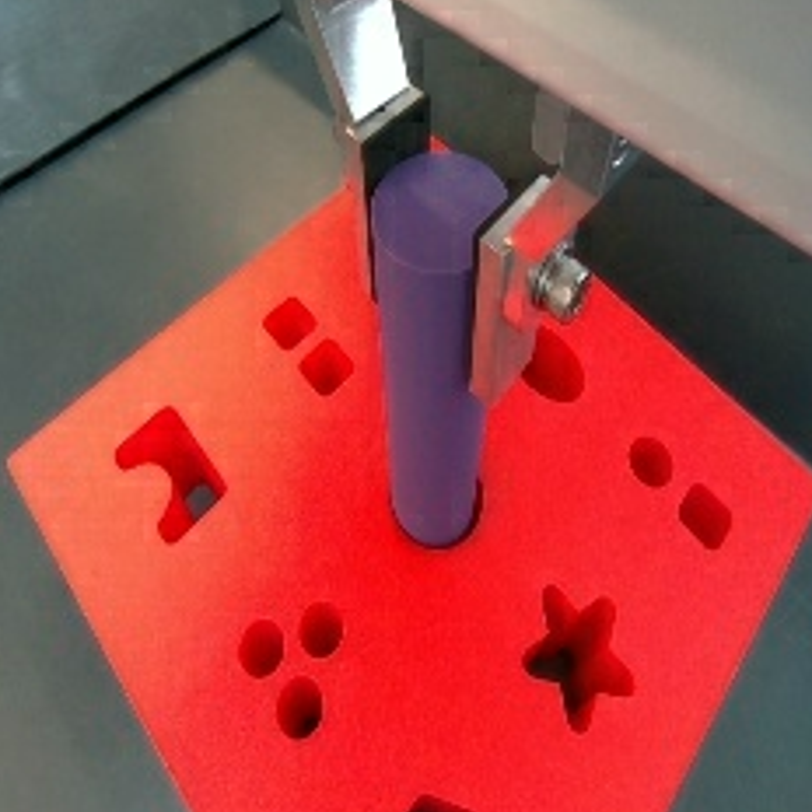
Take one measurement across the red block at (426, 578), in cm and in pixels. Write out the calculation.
Real size ≈ 23.2 cm
Opposite edges: (176, 781), (691, 366)
Size in the image = √((691 - 176)² + (781 - 366)²) = 661 px
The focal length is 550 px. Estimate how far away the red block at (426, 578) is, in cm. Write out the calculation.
Distance from the camera = focal length · real size / size in the image = 550 · 23.2 / 661 = 19.3 cm
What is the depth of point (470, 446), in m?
0.164
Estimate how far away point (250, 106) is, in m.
0.365
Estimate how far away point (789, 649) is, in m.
0.244
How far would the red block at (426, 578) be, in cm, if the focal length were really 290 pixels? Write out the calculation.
Distance from the camera = focal length · real size / size in the image = 290 · 23.2 / 661 = 10.2 cm
